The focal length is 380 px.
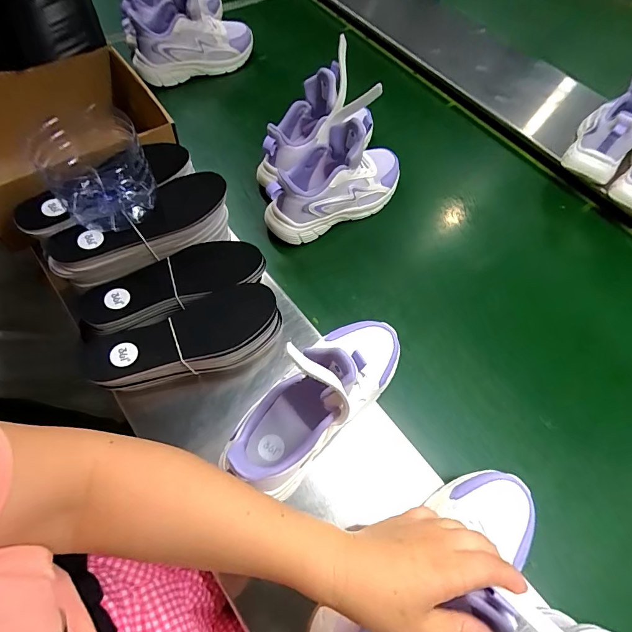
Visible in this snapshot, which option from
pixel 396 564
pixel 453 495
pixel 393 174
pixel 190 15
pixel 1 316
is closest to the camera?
pixel 396 564

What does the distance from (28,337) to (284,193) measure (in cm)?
68.6

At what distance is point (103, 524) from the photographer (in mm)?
235

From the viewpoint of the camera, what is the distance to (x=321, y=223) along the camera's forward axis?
1.875ft

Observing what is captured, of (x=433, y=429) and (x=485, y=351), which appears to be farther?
(x=485, y=351)

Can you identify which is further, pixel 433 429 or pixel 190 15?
pixel 190 15

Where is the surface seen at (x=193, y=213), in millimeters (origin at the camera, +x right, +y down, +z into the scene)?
(-145, -120, 447)

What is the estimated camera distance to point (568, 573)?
40.8cm

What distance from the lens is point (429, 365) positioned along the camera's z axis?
51.6cm

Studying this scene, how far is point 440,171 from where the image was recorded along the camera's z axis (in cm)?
90.5

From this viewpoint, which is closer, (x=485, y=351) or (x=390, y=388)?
(x=390, y=388)

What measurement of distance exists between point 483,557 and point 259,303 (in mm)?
314

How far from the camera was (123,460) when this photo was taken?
0.251 m

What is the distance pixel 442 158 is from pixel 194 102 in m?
0.562

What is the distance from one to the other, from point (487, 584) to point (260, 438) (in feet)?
0.741

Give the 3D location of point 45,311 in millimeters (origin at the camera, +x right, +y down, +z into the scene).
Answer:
(-628, -11, 879)

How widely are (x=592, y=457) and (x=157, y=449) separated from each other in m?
0.505

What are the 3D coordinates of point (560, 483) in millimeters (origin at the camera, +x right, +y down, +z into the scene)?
(292, 200, 454)

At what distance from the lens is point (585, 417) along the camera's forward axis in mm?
495

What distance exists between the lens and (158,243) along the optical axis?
44.5 cm

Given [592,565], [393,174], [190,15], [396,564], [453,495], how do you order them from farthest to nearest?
[190,15] → [393,174] → [592,565] → [453,495] → [396,564]

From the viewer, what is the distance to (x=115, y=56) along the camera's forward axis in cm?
55.1

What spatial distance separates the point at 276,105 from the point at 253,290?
58.2 centimetres
